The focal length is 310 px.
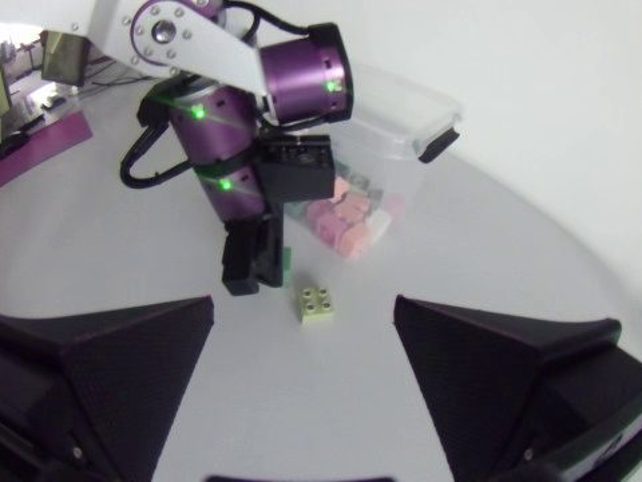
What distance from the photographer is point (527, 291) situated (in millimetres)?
359

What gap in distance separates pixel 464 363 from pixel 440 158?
23.17 inches

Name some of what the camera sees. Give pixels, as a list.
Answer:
- clear plastic container [407,99]

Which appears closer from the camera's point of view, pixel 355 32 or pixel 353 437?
pixel 353 437

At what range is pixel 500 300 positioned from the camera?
34.3 cm

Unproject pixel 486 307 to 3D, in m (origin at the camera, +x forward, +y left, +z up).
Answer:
(0.335, -0.206, -0.084)

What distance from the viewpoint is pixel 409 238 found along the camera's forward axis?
1.315 feet

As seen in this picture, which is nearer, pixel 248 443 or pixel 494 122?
pixel 248 443

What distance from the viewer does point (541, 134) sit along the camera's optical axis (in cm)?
44.3

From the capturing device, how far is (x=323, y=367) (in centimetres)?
26.9

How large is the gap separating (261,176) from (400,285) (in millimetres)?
215

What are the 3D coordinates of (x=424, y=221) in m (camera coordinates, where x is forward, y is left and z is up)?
(0.430, -0.153, 0.027)

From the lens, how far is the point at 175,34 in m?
0.121

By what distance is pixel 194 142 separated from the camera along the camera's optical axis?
17.8 cm

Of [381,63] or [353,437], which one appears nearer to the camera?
[353,437]

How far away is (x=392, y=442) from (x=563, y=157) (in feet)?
1.831

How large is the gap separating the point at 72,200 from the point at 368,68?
0.499m

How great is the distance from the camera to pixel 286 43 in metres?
0.168
